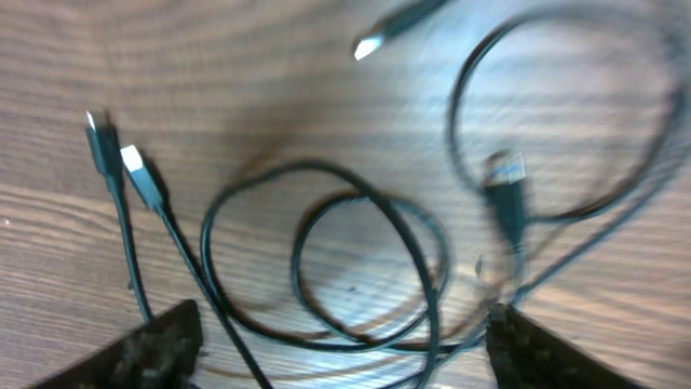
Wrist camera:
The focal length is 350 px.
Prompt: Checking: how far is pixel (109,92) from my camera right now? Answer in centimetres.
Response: I'd say 17.1 centimetres.

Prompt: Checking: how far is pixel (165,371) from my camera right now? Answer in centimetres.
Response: I'd say 8.0 centimetres.

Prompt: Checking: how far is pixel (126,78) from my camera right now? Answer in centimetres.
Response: I'd say 16.9 centimetres.

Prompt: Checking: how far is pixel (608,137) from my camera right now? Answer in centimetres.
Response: I'd say 16.9 centimetres.

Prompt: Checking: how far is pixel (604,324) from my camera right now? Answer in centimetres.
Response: I'd say 19.9 centimetres.

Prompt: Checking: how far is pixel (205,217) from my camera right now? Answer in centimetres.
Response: I'd say 18.8 centimetres.

